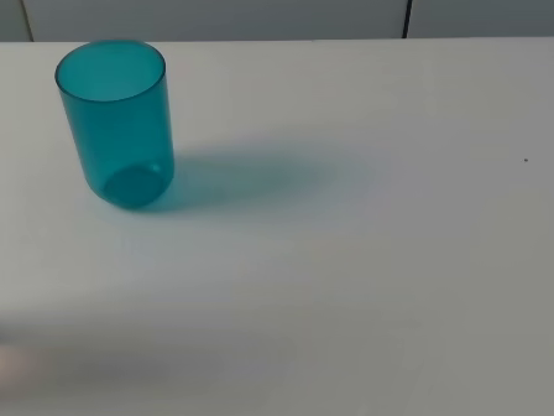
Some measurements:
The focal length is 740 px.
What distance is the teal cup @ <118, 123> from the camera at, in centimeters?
It's roughly 47.3 cm from the lens.
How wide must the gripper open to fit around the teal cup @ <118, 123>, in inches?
It's about 2.5 in across.
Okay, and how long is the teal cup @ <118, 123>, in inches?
Estimated 4.5 in.
